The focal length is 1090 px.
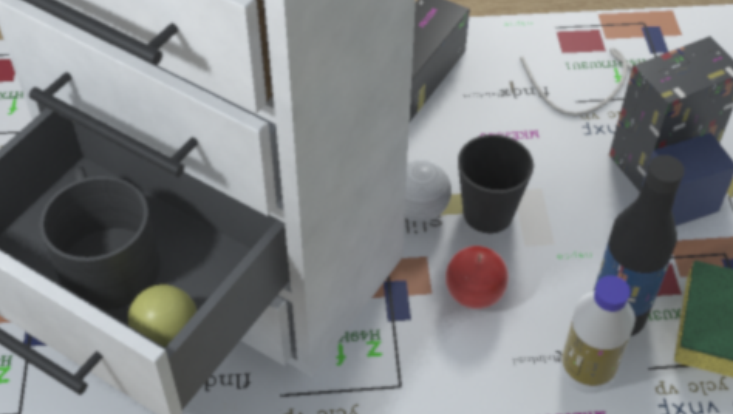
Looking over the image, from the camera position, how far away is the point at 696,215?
1176 mm

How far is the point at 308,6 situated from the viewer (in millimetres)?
716

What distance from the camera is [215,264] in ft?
3.21

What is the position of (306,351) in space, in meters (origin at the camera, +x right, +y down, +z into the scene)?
(-0.056, 0.136, 1.030)

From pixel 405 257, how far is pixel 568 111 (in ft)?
0.93

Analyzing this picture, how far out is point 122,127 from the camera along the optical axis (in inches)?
35.42

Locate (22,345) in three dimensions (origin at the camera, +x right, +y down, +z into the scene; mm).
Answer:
(-271, 109, 867)

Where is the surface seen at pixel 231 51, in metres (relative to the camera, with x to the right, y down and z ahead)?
(-0.091, -0.105, 0.735)

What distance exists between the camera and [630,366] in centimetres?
107.3

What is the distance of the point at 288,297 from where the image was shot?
97.4cm

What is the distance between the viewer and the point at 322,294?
98.8cm

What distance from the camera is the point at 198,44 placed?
2.462 feet

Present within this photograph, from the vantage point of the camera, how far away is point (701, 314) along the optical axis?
1.07 meters
